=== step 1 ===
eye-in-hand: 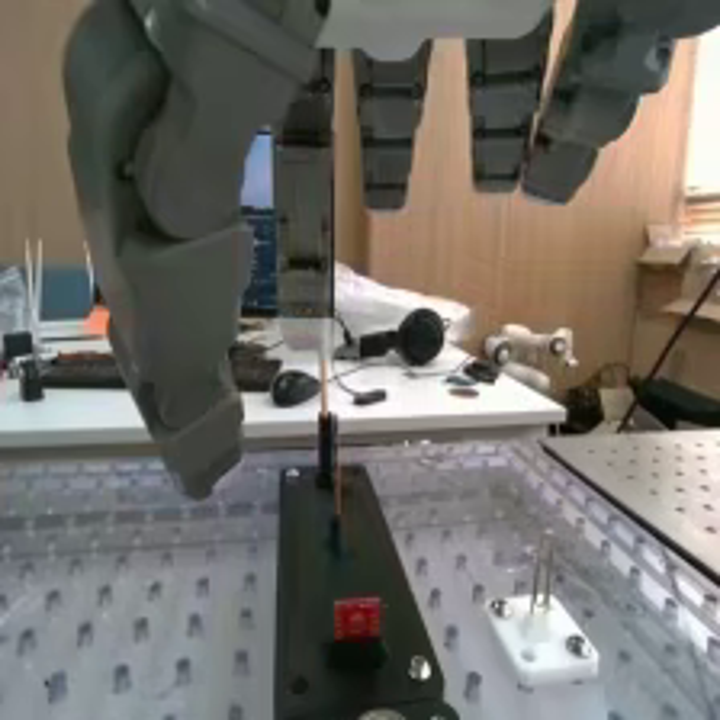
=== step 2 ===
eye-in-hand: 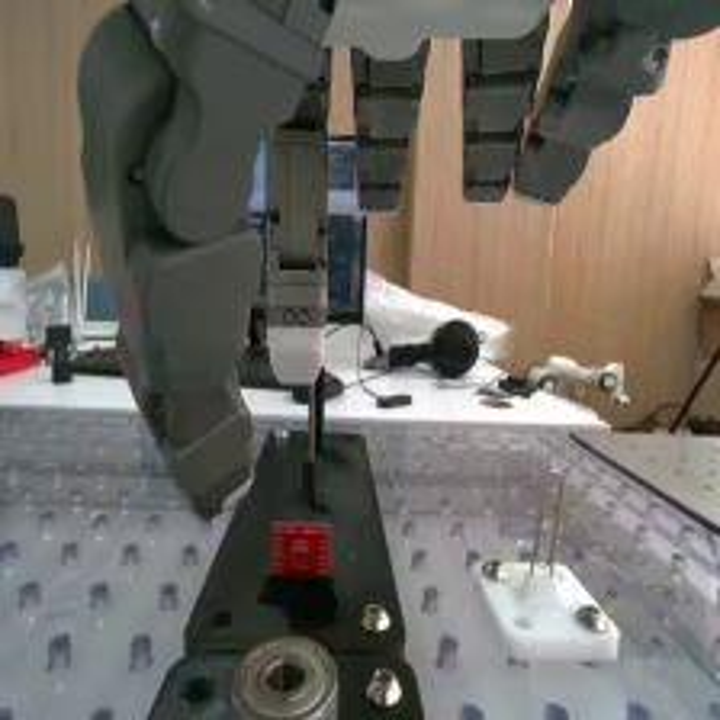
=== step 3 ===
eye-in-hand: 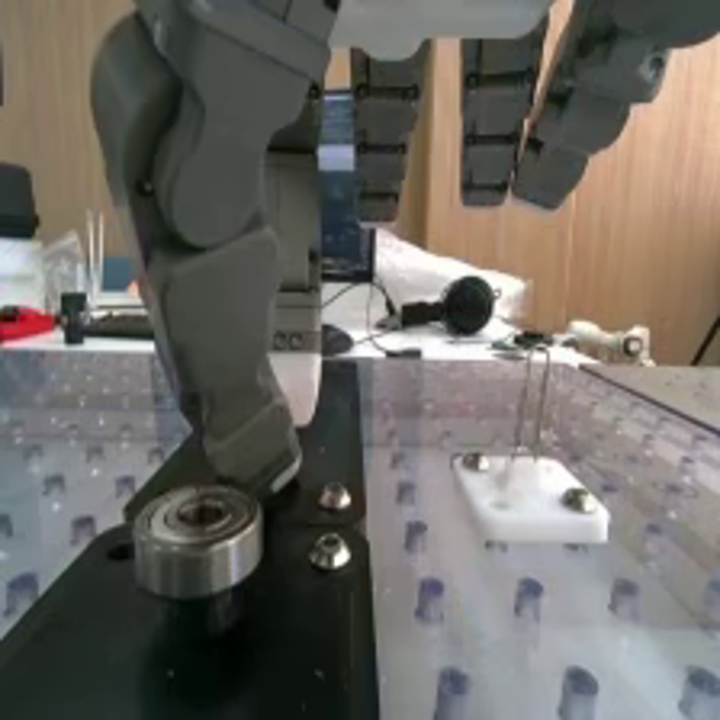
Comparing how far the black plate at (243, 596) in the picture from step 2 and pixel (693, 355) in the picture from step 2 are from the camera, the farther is pixel (693, 355) in the picture from step 2.
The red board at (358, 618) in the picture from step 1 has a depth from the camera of 0.19 meters.
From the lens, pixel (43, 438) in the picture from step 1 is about 0.62 meters away.
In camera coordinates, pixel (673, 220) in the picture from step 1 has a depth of 2.99 meters.
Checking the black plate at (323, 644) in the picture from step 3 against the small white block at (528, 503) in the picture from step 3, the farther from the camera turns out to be the small white block.
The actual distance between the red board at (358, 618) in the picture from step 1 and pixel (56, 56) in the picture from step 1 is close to 2.99 meters.
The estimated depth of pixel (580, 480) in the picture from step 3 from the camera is 0.17 meters.
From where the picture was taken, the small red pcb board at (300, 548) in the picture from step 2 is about 0.15 meters away.
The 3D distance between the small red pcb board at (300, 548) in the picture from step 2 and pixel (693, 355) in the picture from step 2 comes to 3.44 meters.
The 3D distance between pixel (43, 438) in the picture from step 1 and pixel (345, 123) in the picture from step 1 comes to 2.31 meters.
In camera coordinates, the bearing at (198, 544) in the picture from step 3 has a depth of 0.08 meters.
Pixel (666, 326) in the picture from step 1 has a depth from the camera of 2.81 meters.
